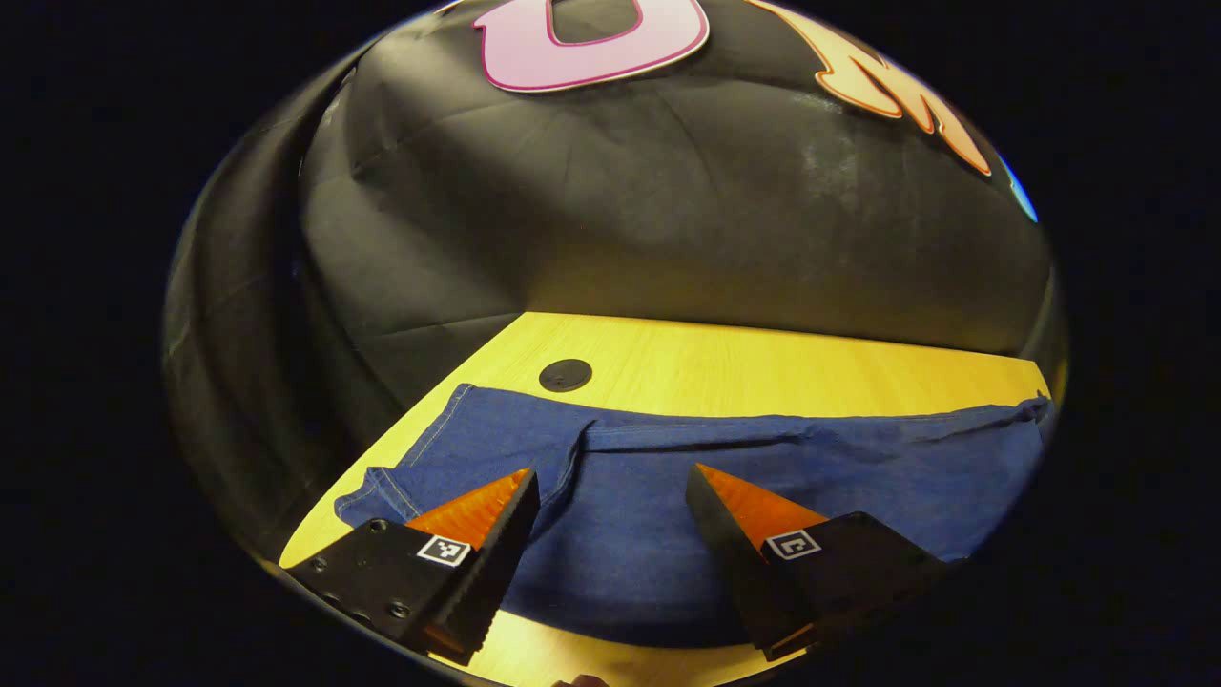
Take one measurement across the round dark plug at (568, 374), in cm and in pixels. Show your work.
Physical size ≈ 5.4 cm
Opposite edges: (539, 382), (591, 369)
Size in the image = sqrt((591 - 539)^2 + (382 - 369)^2) = 54 px
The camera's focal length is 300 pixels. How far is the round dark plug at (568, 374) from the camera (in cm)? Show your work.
Depth = focal length * physical size / size in the image = 300 * 5.4 / 54 = 30.0 cm
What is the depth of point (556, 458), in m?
0.189
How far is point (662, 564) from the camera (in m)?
0.121
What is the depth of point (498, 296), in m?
0.419
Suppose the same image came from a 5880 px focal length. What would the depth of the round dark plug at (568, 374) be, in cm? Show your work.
Depth = focal length * physical size / size in the image = 5880 * 5.4 / 54 = 588.0 cm
